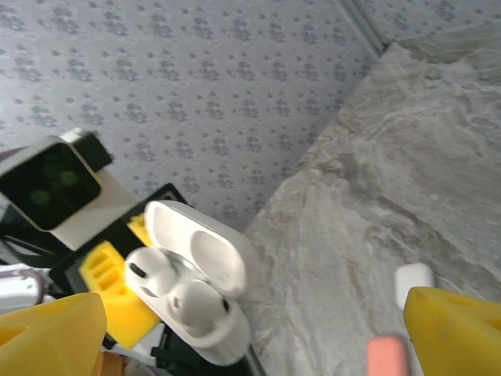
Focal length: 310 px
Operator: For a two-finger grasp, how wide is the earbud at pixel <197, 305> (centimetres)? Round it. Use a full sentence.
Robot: The breadth of the earbud at pixel <197, 305> is about 2 cm.
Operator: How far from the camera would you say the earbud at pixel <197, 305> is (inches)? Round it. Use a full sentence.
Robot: The earbud at pixel <197, 305> appears at a camera distance of 4 in.
